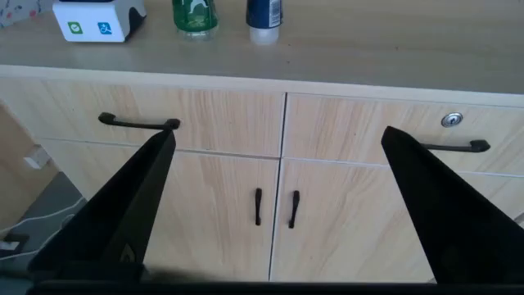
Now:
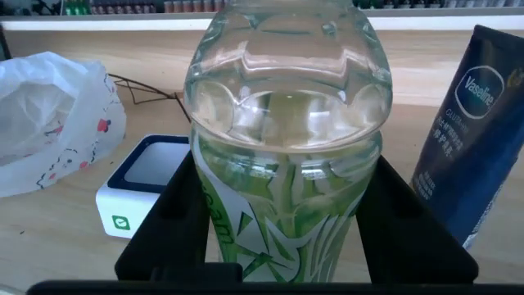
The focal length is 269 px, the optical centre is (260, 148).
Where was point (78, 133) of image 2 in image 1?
out of view
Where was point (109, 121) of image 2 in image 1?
out of view
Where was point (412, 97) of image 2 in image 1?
out of view
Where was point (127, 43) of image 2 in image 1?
out of view
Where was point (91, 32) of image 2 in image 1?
out of view
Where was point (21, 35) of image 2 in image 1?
out of view
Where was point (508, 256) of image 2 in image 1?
[315, 33]
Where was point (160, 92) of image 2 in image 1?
out of view
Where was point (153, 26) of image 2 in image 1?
out of view
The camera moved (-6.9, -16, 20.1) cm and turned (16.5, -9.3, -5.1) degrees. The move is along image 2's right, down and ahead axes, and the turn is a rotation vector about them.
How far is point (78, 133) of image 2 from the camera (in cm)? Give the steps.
Match in image 1: out of view, so can't triangulate
Depth by eye ~ 39.3 cm
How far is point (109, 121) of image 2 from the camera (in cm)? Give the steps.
Match in image 1: out of view, so can't triangulate
Depth by eye ~ 46.6 cm
